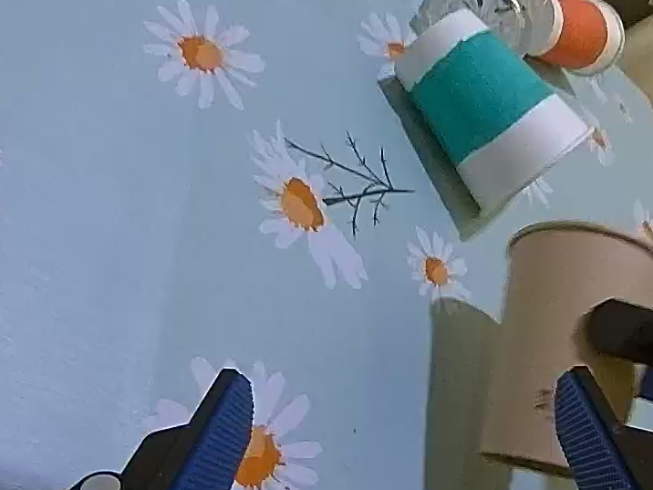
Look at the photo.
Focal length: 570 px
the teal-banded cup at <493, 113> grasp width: 5.9cm
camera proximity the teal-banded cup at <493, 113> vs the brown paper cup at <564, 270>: the brown paper cup
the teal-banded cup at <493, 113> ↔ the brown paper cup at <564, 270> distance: 9.8cm
